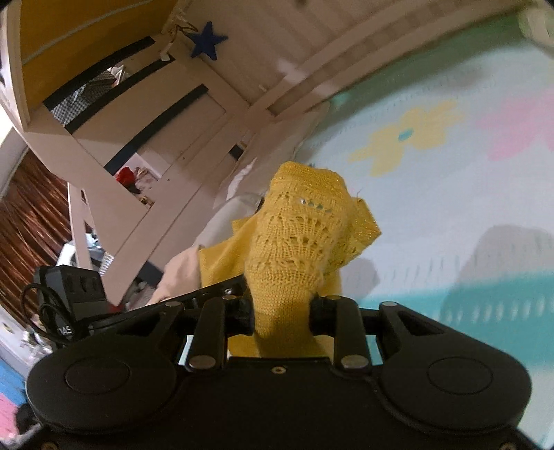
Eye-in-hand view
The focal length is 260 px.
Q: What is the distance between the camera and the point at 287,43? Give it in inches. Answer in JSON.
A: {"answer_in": 39}
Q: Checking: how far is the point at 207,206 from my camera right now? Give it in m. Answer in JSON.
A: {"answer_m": 1.11}
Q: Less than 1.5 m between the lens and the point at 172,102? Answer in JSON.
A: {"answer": true}
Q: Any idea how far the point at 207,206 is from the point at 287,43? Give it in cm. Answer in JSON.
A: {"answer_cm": 87}
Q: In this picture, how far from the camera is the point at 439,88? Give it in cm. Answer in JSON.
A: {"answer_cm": 55}
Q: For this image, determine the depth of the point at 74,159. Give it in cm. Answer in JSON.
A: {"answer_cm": 74}
